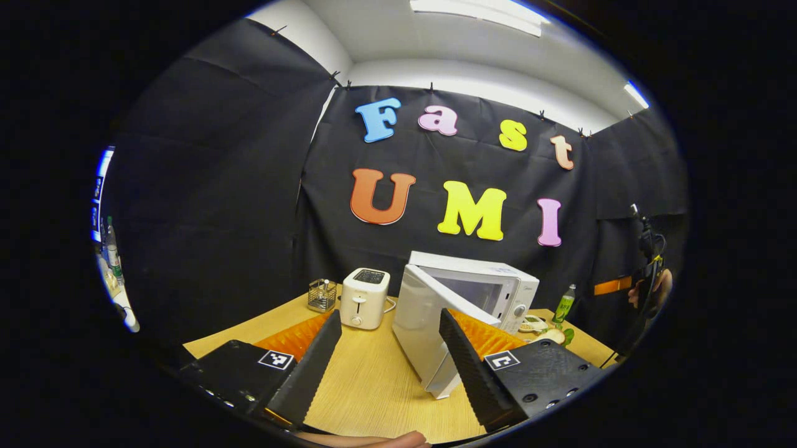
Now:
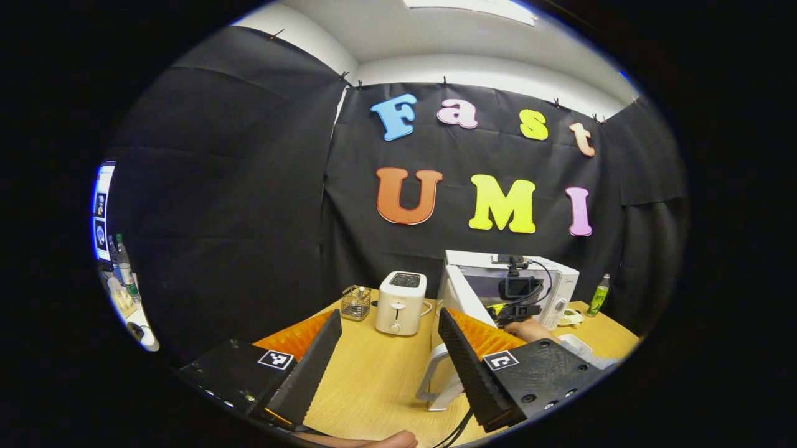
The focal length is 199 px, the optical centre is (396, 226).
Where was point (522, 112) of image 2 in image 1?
[504, 122]
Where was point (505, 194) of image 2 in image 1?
[476, 201]
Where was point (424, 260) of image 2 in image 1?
[391, 259]
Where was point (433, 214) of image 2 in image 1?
[403, 216]
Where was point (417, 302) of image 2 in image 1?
[378, 297]
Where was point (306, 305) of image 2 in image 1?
[276, 298]
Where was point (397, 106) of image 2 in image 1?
[381, 109]
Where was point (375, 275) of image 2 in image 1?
[343, 271]
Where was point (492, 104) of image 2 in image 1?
[474, 113]
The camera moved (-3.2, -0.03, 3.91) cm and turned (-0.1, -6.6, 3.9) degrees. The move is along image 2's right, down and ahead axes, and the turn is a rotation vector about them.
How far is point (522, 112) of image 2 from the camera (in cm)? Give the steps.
In image 1: (504, 122)
Lens distortion: too large to triangulate
Depth ≈ 80.7 cm
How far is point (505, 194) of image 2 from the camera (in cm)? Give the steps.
In image 1: (476, 201)
Lens distortion: too large to triangulate
Depth ≈ 84.4 cm
